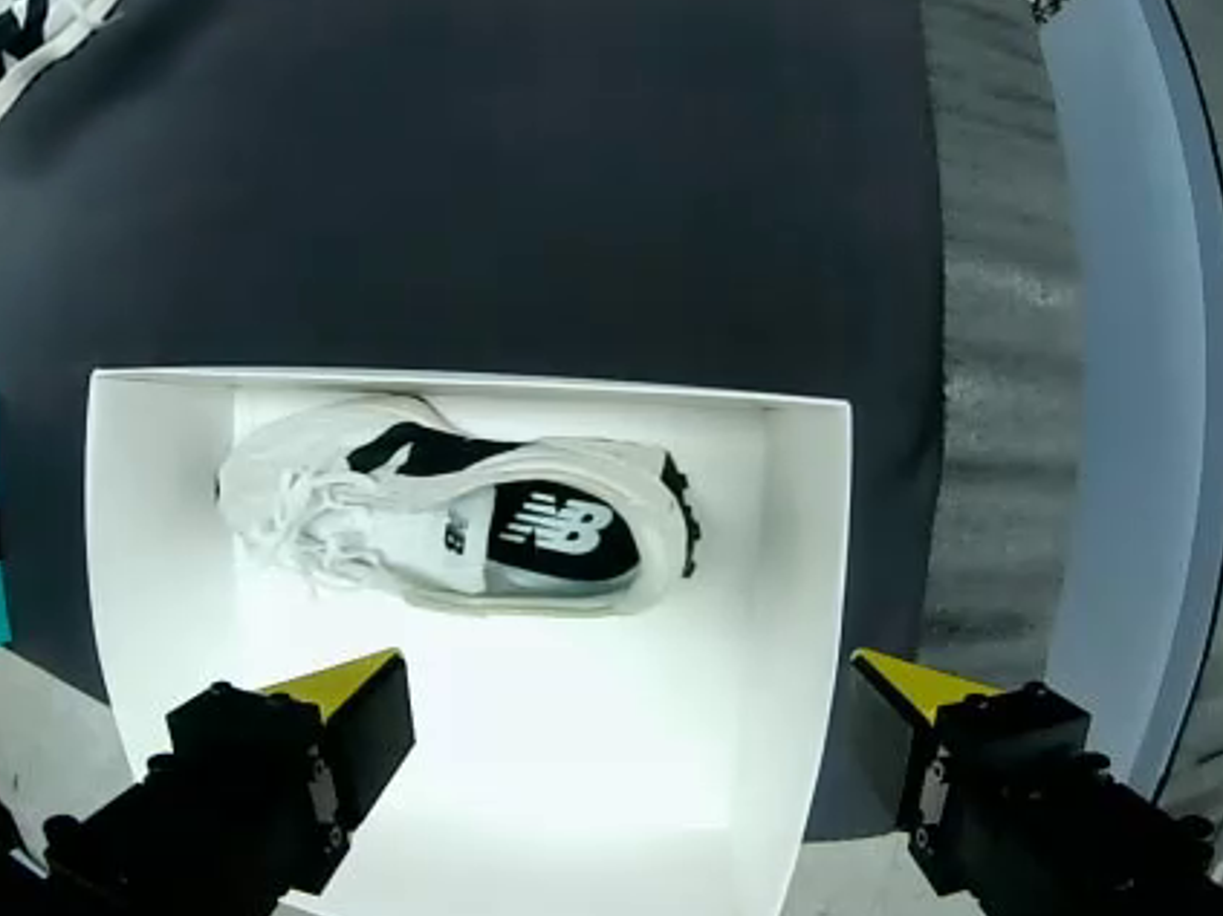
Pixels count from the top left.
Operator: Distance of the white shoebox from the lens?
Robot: Approximately 37 cm.
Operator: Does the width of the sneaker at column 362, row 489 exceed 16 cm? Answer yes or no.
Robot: No.
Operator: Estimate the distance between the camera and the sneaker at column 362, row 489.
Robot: It's 29 cm away.
